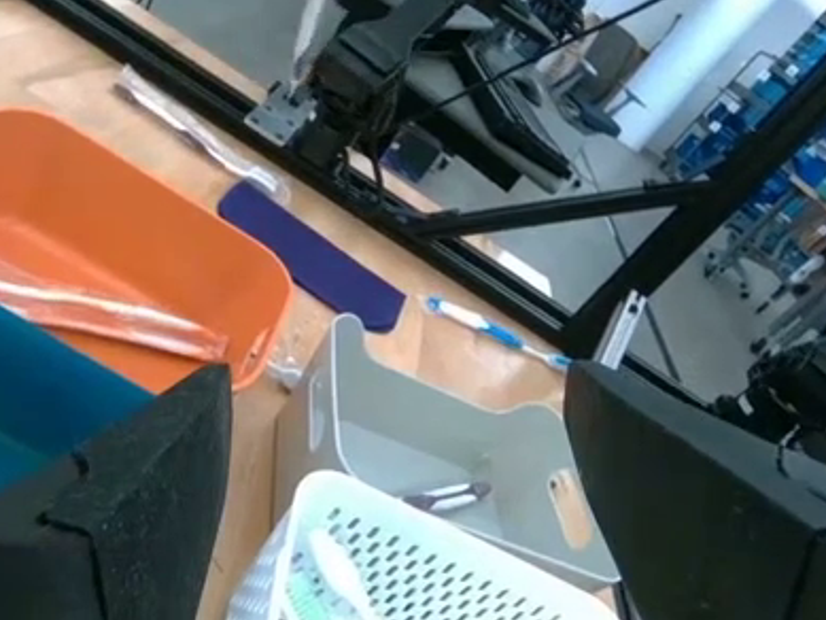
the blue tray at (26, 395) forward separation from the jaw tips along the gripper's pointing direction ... 18.1 cm.
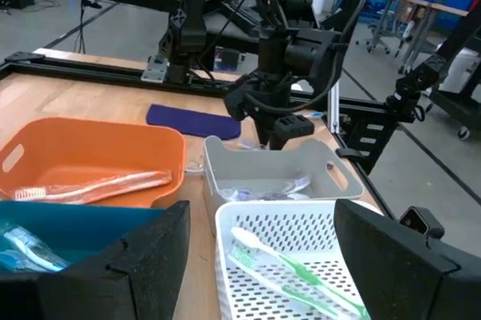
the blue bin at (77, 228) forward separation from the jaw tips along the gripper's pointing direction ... 16.6 cm.
